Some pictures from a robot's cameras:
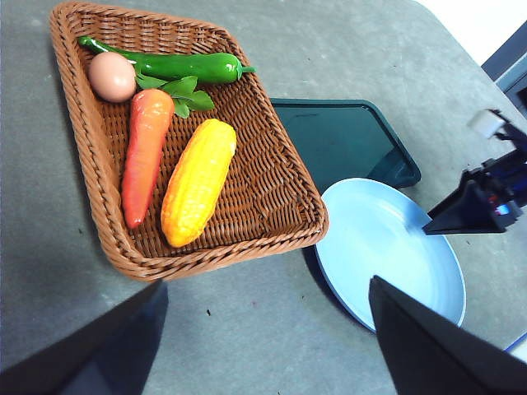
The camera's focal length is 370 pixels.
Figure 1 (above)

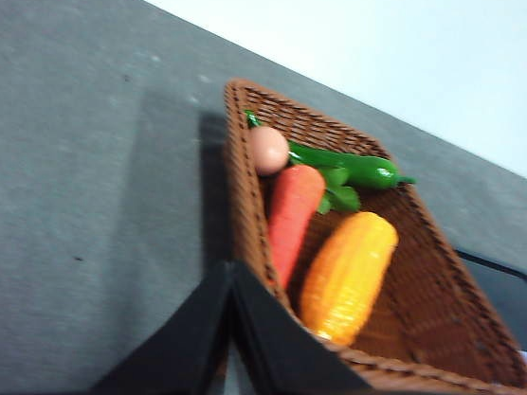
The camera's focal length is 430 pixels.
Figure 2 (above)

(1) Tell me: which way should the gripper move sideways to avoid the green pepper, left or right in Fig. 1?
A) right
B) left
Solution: A) right
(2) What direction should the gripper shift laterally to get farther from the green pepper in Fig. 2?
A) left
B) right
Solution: A) left
